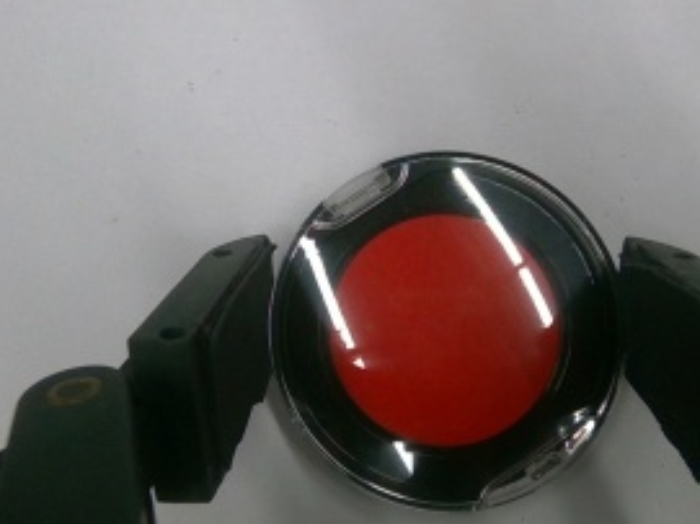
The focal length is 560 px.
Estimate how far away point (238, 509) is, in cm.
10.1
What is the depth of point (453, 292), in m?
0.098
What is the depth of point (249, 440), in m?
0.103
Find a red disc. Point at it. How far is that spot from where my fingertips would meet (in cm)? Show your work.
Where the fingertips would meet: pixel (443, 295), depth ≈ 11.2 cm
Red disc: pixel (448, 344), depth ≈ 9.7 cm
Forward = object depth - fingertip depth = 9.7 - 11.2 = -1.5 cm
Right of the fingertips ≈ 0.0 cm
Down from the fingertips ≈ 0.8 cm
Total distance = √(forward² + right² + down²) = √((-1.5)² + 0.0² + 0.8²) = 1.7 cm
